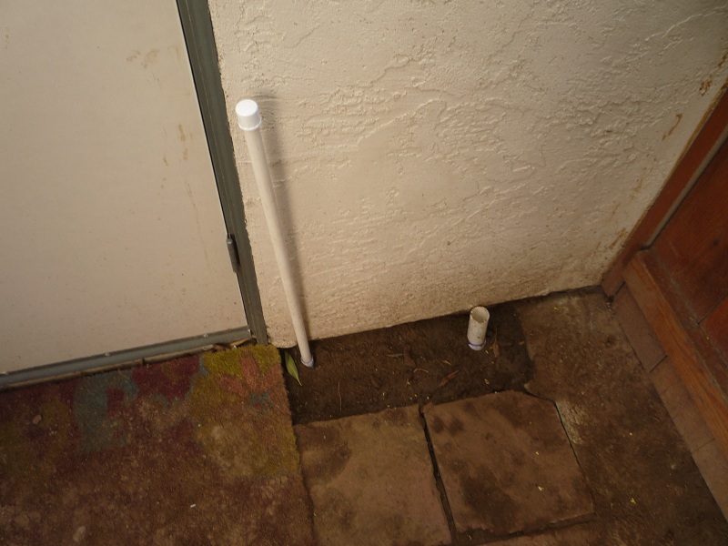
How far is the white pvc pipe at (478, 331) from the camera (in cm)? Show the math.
Opposite edges: (481, 306), (473, 350)
Real span ≈ 10.4 cm
Apparent span = √((481 - 473)² + (350 - 306)²) = 45 px
Focal length ≈ 630 px
Depth = focal length · real span / apparent span = 630 · 10.4 / 45 = 145.6 cm
